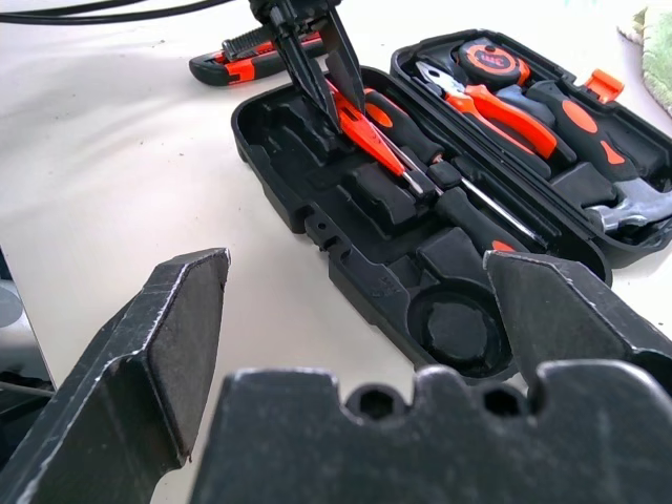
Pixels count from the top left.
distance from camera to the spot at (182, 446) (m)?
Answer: 0.067
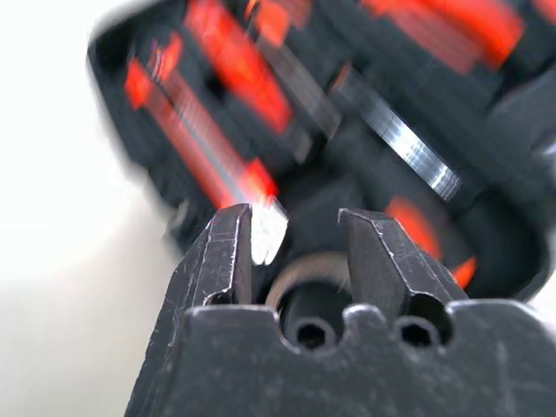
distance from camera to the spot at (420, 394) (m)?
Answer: 0.031
